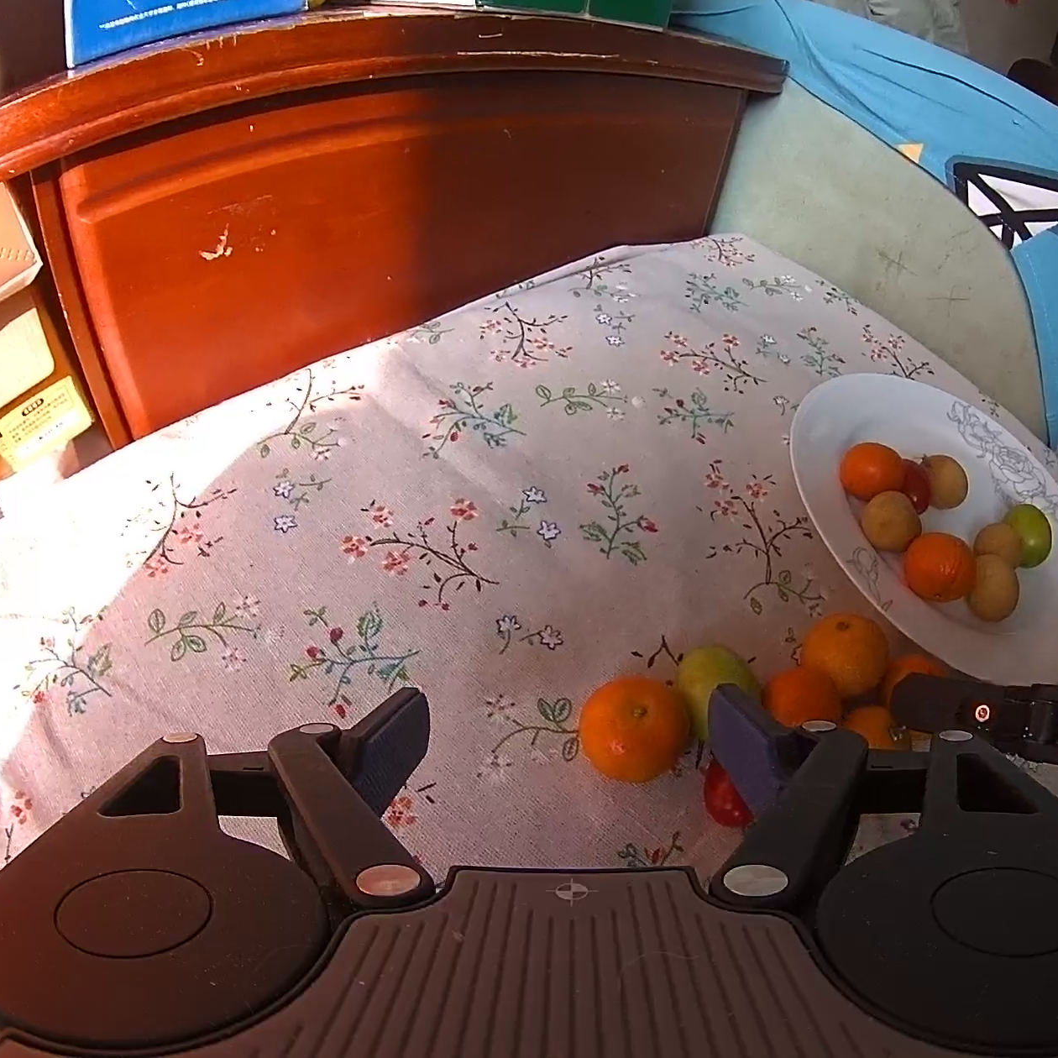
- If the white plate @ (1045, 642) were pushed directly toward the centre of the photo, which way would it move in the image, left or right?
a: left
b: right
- a
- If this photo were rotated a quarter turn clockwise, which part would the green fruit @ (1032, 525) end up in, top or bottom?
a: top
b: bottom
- b
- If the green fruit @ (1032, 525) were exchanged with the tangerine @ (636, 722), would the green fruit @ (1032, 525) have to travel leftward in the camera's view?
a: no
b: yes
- b
